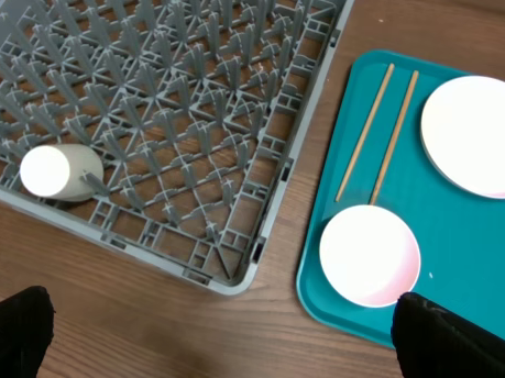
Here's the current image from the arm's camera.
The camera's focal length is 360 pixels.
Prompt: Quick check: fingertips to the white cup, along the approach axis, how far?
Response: Roughly 28.9 centimeters ahead of the tips.

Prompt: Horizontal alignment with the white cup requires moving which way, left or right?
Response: Left, no doubt.

